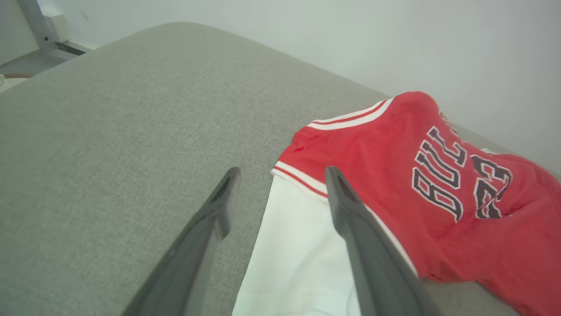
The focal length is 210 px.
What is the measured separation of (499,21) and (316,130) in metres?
0.561

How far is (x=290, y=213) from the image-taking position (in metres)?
0.197

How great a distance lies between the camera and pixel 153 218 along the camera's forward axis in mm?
172

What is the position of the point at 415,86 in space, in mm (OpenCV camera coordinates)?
(365, -220, 566)

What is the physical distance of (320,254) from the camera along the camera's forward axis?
0.185m

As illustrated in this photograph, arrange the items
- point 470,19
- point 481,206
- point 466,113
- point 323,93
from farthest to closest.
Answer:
1. point 466,113
2. point 470,19
3. point 323,93
4. point 481,206

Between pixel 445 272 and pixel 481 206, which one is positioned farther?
pixel 481 206

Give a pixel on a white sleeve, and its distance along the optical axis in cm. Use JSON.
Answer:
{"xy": [298, 255], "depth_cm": 18.1}

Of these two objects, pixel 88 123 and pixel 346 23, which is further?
pixel 346 23

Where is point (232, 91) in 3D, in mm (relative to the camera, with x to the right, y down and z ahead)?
(-64, -101, 281)

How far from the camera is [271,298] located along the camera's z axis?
16.0 centimetres

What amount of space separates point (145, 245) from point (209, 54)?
0.987 ft

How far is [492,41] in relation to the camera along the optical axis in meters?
0.462

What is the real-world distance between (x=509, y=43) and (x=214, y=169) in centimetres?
70.9

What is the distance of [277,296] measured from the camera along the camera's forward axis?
6.37 inches

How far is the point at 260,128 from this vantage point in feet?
0.819

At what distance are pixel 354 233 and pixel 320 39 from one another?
59.9 centimetres

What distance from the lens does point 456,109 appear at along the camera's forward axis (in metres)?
0.580
